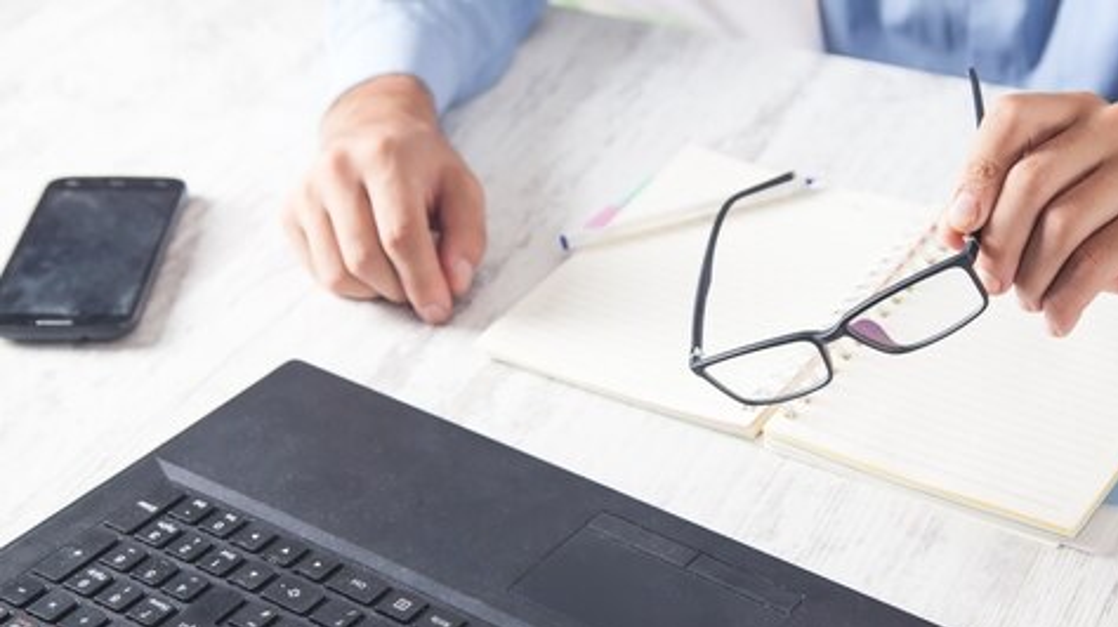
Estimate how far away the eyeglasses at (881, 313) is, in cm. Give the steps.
Edges: (694, 292), (989, 294)
Real span ≈ 15.9 cm
Apparent span = sqrt((989 - 694)^2 + (294 - 292)^2) = 295 px
Focal length ≈ 1800 px
Distance = focal length * real span / apparent span = 1800 * 15.9 / 295 = 97.0 cm
